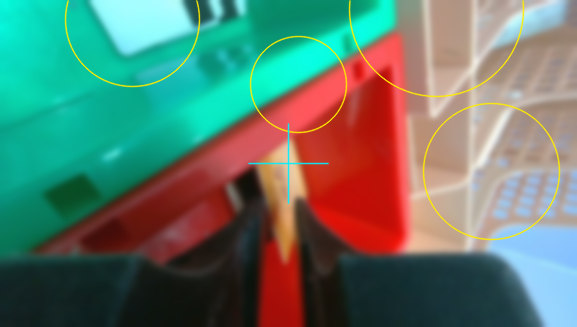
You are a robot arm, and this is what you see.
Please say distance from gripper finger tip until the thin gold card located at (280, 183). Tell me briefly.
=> Measured from the fingertips, the thin gold card located at (280, 183) is 0.5 in away.
